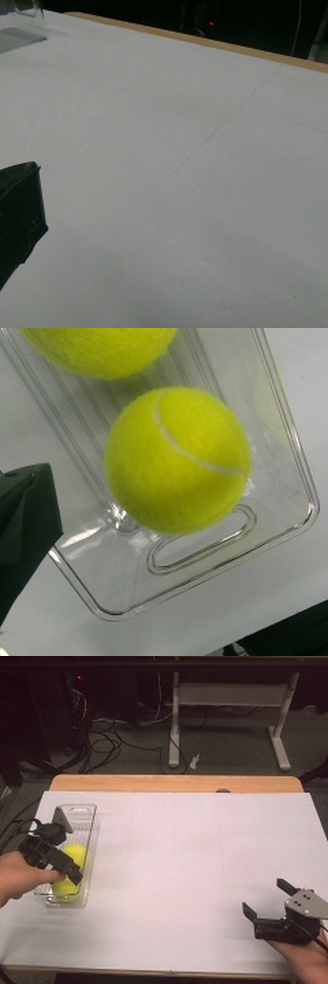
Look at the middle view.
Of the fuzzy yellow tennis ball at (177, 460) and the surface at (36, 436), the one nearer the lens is the fuzzy yellow tennis ball at (177, 460).
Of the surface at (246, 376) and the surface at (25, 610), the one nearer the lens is the surface at (246, 376).
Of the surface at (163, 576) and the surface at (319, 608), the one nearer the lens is the surface at (163, 576).
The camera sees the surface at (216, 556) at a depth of 20.1cm.
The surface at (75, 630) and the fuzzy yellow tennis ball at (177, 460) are 16.0cm apart.
